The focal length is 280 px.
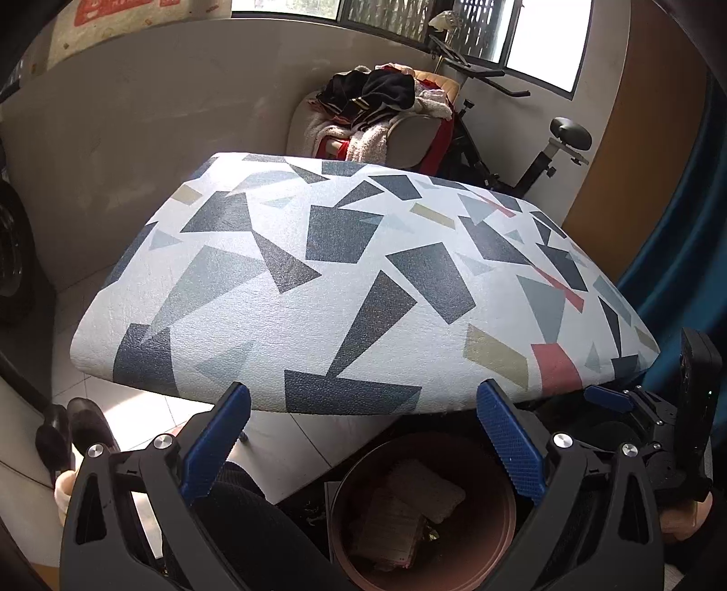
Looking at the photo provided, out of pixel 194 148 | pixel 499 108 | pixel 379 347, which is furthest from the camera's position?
pixel 499 108

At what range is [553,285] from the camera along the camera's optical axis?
1.320 feet

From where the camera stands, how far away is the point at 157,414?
0.564 meters

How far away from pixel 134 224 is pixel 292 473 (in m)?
1.202

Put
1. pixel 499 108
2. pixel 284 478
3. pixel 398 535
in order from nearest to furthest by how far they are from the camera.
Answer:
pixel 398 535
pixel 284 478
pixel 499 108

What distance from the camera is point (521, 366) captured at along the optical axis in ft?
0.885

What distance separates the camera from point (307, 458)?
595 millimetres

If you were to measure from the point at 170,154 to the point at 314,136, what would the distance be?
624mm

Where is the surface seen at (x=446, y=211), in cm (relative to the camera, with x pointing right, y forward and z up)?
(16.2, 51.5, 16.5)

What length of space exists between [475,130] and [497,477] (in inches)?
65.42

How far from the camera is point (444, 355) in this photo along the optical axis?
26.7 centimetres

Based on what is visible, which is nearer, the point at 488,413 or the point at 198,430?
the point at 198,430

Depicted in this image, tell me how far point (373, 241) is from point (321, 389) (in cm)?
23.1

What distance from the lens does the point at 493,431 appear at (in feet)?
0.316

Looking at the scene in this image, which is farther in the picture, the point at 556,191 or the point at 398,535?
the point at 556,191

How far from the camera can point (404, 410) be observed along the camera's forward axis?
228 millimetres

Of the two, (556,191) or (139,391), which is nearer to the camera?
(139,391)

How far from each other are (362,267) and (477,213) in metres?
0.347

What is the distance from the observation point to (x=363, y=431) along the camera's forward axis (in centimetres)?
67.3

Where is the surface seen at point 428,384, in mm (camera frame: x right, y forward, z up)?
(59, 241, -81)

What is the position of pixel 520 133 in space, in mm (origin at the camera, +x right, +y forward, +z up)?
(837, 1144, 872)

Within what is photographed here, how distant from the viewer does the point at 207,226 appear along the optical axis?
0.351m

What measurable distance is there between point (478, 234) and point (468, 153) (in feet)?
3.245
